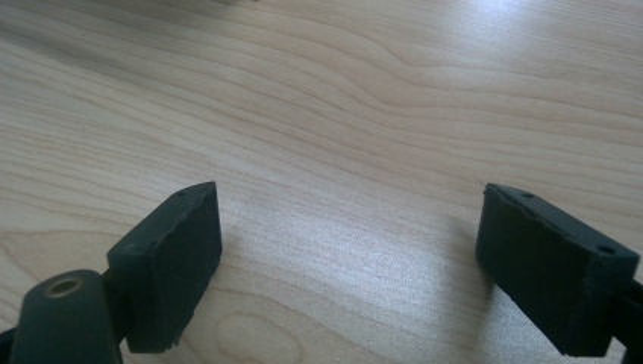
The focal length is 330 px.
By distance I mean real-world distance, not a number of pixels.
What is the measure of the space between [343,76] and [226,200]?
0.235 feet

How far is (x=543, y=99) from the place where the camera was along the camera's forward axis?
13.6 centimetres

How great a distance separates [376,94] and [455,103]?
3.2cm

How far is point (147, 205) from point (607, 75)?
19.5cm

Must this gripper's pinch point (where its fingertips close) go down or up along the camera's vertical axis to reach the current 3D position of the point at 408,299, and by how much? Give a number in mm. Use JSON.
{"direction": "down", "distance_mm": 29}

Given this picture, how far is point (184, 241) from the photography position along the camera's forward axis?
7.1cm

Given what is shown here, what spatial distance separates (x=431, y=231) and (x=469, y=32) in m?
0.103

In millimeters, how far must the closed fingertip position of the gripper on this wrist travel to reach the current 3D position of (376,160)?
21

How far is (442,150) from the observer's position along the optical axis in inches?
4.87

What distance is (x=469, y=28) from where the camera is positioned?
0.156 m

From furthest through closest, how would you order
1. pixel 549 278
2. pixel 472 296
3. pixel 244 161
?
pixel 244 161 → pixel 472 296 → pixel 549 278

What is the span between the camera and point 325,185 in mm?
117

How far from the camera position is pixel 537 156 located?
0.123 m

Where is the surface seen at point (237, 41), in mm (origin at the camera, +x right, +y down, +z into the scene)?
(-38, -64, 151)

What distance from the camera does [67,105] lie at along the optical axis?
133 millimetres

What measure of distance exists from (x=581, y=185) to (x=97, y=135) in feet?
0.593

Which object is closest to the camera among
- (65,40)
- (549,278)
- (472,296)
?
(549,278)

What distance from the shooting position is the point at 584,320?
0.203 feet

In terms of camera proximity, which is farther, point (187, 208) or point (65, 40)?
point (65, 40)

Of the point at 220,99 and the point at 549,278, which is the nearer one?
the point at 549,278

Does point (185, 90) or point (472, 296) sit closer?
point (472, 296)

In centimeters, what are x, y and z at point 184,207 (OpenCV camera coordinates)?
(-3.1, 0.6, 7.5)

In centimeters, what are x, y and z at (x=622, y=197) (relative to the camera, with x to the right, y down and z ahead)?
(10.6, 0.6, 11.5)

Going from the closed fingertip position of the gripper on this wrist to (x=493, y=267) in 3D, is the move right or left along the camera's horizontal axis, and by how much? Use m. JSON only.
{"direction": "right", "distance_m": 0.038}

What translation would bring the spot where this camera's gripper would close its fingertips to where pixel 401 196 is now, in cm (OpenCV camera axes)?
(1.9, -0.1, 0.3)

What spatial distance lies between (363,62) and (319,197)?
0.222 ft

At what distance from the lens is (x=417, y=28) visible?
0.155m
